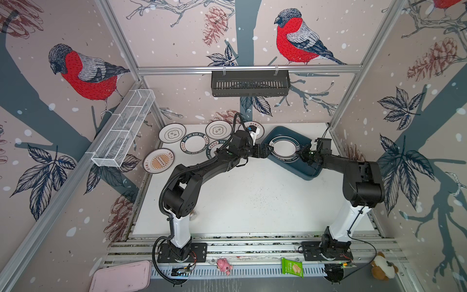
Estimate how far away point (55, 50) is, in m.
0.555
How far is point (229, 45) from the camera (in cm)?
88.1
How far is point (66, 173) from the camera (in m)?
0.581
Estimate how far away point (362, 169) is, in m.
0.572
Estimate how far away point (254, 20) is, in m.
0.801
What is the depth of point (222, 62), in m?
0.949
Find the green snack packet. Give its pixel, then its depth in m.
(296, 268), 0.695 m
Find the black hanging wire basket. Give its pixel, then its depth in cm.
(223, 83), 95.3 cm
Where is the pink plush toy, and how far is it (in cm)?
(222, 265), 69.3 cm
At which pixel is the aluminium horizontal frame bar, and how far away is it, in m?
(139, 69), 0.935 m
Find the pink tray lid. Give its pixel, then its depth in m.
(130, 276), 0.677 m
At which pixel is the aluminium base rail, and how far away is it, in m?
(246, 255), 0.741 m
